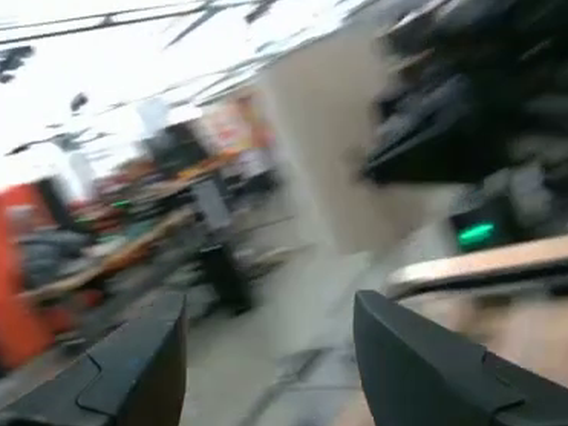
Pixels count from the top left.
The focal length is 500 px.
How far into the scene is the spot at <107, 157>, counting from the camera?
Roughly 168.7 inches

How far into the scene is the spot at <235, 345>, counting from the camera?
Roughly 123.6 inches

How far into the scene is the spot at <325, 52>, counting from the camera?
Roughly 21.4 inches

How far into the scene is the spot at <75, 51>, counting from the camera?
Roughly 166.6 inches

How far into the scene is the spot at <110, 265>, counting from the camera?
Roughly 137.5 inches

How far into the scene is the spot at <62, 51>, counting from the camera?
Roughly 163.6 inches

